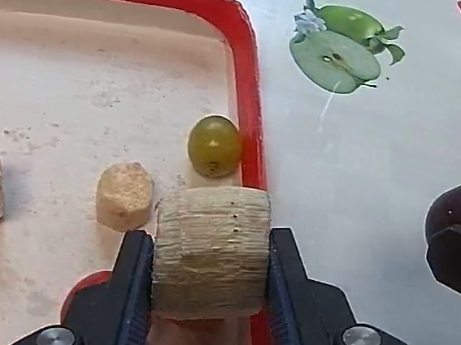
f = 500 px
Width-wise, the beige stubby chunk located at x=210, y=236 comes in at 0.03 meters.
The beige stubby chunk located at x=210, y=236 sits 0.11 meters from the camera.
